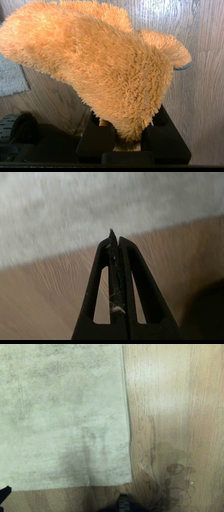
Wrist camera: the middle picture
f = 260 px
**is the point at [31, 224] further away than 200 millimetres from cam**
Yes.

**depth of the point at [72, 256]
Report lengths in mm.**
Depth: 490 millimetres.

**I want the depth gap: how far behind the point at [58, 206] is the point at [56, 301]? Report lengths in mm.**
203 millimetres farther.

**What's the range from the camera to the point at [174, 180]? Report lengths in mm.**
Somewhere near 374 millimetres.

